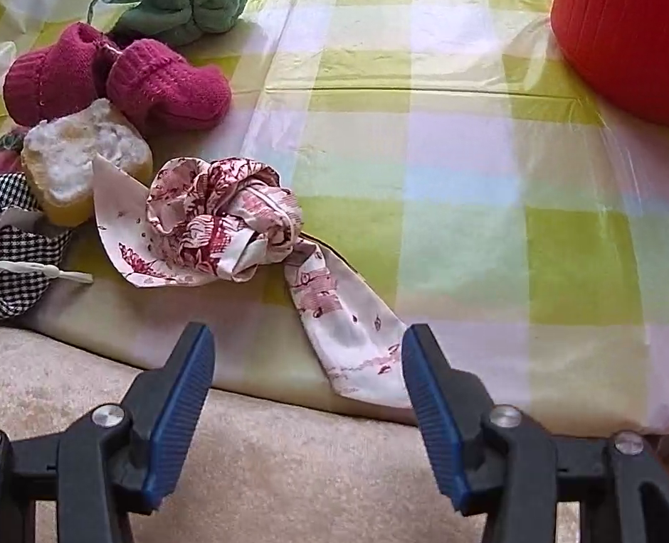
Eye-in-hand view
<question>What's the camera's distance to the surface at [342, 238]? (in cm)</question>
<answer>I'd say 19.6 cm.</answer>
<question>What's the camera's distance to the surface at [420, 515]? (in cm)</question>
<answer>I'd say 11.0 cm.</answer>
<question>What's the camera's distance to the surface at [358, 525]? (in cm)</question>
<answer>I'd say 10.6 cm.</answer>
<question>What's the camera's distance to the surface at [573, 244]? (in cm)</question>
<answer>I'd say 17.8 cm.</answer>
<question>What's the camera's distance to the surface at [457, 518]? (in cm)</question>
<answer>I'd say 11.0 cm.</answer>
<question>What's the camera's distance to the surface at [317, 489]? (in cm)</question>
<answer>I'd say 11.4 cm.</answer>
